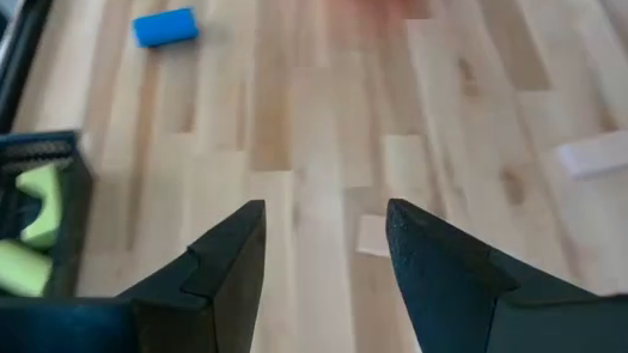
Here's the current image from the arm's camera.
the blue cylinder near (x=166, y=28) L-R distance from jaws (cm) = 15 left
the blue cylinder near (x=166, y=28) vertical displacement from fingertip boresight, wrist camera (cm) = 4 up
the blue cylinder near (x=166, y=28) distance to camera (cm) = 41
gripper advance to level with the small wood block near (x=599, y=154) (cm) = 22
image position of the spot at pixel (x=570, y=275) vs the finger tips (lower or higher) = lower
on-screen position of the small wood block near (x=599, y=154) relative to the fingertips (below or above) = above
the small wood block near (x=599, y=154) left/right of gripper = right
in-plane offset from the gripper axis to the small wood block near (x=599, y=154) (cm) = 26 right, then 6 down
